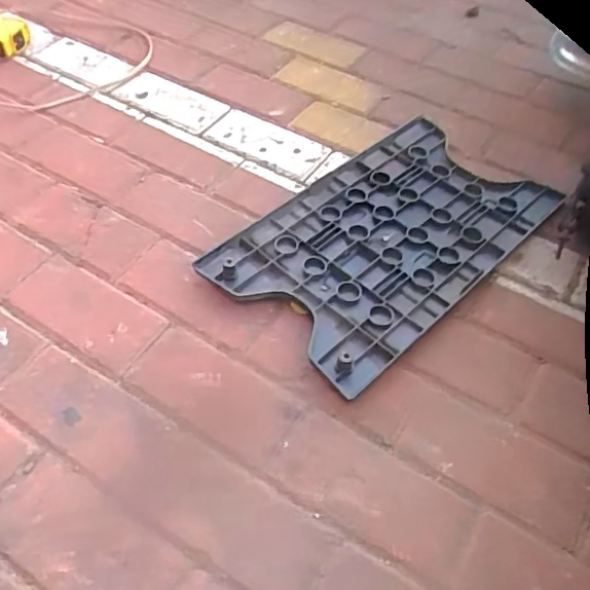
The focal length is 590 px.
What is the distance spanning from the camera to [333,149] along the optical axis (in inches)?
36.66

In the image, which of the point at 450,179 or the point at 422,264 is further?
the point at 450,179

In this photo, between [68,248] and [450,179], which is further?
[450,179]

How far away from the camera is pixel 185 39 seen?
3.638 feet

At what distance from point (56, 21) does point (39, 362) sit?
0.88m

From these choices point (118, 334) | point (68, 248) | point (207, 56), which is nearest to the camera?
point (118, 334)

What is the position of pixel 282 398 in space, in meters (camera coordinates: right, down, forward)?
(-0.014, 0.114, 0.653)

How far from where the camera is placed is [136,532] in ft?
1.84

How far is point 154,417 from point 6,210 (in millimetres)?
408

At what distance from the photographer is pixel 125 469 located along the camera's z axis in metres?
0.60

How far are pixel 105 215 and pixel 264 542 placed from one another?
49.4cm

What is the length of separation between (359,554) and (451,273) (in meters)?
0.36

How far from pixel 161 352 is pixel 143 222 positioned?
0.736 ft

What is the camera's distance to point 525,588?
21.54 inches

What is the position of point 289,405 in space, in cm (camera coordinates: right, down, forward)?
(-0.6, 12.1, 64.8)

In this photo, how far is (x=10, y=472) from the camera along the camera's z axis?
1.948ft

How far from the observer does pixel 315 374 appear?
67.0 centimetres

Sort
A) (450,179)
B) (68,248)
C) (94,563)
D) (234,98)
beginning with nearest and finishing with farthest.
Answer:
1. (94,563)
2. (68,248)
3. (450,179)
4. (234,98)

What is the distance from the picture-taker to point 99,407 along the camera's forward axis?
646 millimetres

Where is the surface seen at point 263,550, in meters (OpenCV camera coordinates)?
(-0.030, 0.241, 0.557)

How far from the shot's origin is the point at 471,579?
55.0 centimetres

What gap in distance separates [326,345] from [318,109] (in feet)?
1.62
